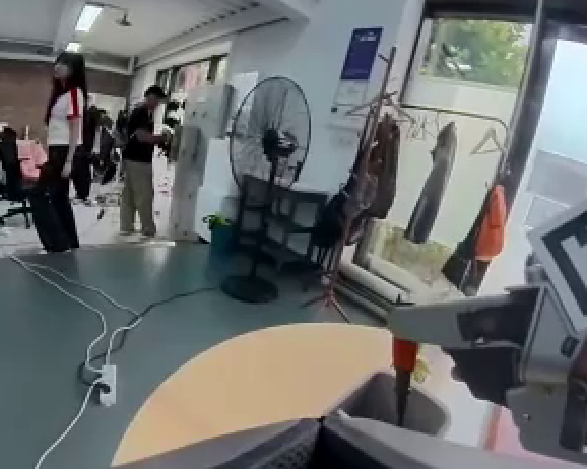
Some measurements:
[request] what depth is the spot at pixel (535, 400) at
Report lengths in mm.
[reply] Maybe 134 mm.
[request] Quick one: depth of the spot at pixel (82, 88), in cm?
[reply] Approximately 200.9 cm.
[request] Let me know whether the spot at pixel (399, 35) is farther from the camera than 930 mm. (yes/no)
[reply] Yes
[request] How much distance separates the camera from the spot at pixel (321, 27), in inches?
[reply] I'd estimate 102.6 in.
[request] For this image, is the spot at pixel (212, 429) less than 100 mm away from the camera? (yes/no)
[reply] No
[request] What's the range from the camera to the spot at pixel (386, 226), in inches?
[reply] The depth is 104.9 in.
